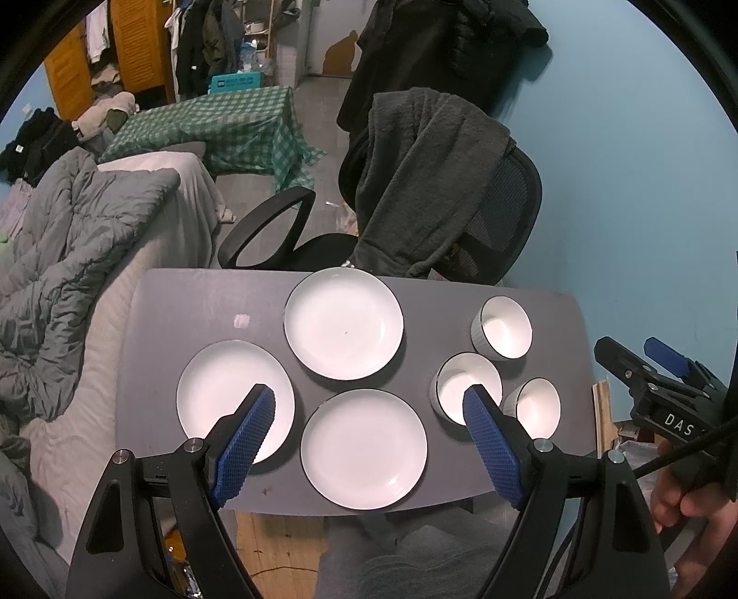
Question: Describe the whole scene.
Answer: A grey table in a lived-in room holds three white plates or shallow dishes and three white cups, with black gripper fingers with blue pads reaching in from below. Behind it is an office chair with a grey cloth draped over it, and a bed with a grey quilt is on the left. Clothes hang in the background, and the wall on the right is light blue.

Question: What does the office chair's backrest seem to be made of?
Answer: Black mesh

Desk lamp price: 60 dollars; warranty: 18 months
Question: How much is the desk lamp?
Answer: The desk lamp costs 60 dollars.

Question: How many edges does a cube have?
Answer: A cube has 12 edges.

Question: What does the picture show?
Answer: It shows a gripper's view of white dishes and cups on a grey table, with a chair and a bed nearby.

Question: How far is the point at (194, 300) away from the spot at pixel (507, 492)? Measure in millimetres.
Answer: It comes to 456mm.

